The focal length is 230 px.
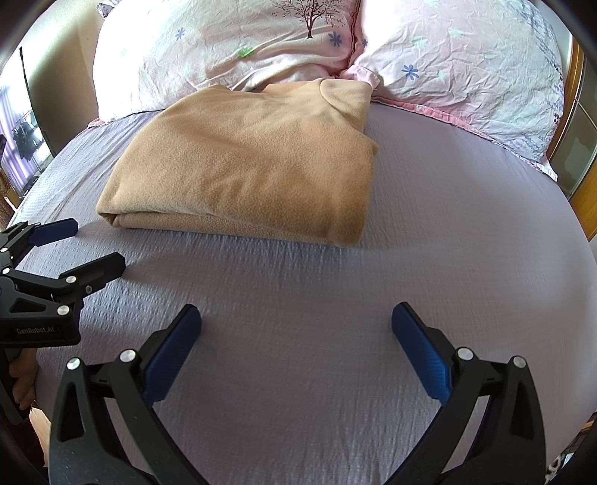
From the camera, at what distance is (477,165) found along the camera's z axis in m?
0.207

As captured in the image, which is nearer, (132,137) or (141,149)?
(141,149)

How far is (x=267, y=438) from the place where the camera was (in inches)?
2.90

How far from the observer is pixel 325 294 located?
0.384ft

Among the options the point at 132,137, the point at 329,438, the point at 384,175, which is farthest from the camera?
the point at 132,137

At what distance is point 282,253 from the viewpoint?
0.132 meters

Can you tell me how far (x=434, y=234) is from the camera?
0.143 m

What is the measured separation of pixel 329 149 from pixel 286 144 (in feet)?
0.081

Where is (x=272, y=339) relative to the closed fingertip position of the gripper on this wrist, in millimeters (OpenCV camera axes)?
(-13, 7, -26)

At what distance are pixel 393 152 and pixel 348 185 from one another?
0.142m

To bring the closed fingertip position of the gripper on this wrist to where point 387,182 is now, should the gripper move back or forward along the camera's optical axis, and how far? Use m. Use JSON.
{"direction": "forward", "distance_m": 0.044}

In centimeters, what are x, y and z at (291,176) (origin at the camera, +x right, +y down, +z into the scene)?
(-0.3, -3.4, 10.5)

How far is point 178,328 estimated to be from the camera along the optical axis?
0.083m

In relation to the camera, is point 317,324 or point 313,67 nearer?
point 317,324

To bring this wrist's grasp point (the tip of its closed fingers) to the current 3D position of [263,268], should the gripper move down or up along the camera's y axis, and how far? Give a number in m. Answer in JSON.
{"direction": "up", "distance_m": 0.025}

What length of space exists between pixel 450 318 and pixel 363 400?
69mm

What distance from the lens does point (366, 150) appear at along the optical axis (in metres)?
0.110

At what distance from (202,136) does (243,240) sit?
0.073 meters

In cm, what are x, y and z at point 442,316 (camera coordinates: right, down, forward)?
(8.2, 3.9, 10.7)

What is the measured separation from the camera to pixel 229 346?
0.100 metres

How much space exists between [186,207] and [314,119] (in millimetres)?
93

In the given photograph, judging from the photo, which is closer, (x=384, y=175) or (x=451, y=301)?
(x=451, y=301)

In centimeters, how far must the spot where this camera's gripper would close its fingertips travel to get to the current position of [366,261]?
4.8

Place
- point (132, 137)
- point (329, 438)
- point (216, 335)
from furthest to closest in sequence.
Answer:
point (132, 137), point (216, 335), point (329, 438)

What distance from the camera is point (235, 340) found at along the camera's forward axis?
10.2 centimetres

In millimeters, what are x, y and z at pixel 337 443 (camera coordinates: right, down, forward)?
(17, 86, 73)

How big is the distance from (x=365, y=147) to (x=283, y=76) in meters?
0.234
